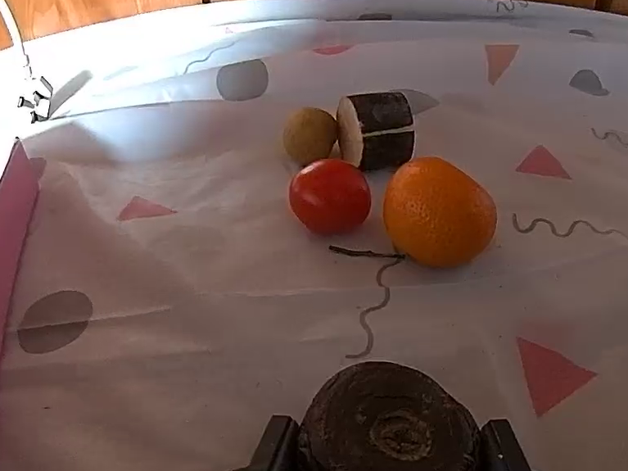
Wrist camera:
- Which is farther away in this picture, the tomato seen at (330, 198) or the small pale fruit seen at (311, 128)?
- The small pale fruit
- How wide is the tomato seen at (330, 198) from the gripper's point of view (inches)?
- 1.2 in
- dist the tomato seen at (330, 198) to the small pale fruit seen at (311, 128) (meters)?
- 0.055 m
